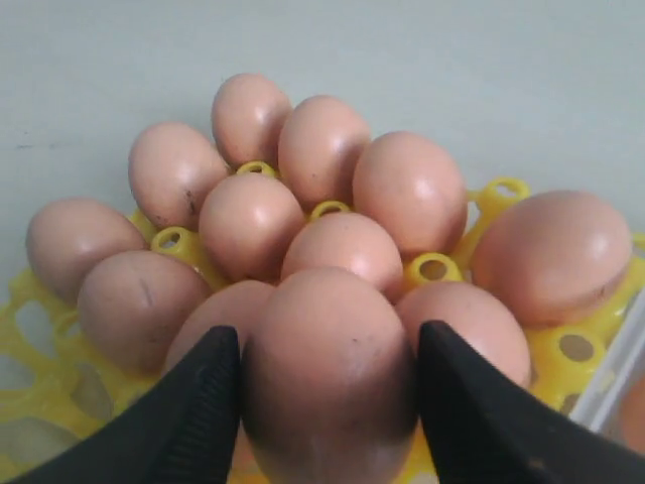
nearest to cam (the brown egg seen at x=329, y=383|the spot at pixel x=294, y=73): the brown egg seen at x=329, y=383
the spot at pixel x=579, y=355 depth from viewpoint: 0.146 metres
the spot at pixel x=127, y=180 distance from lens: 0.316 metres
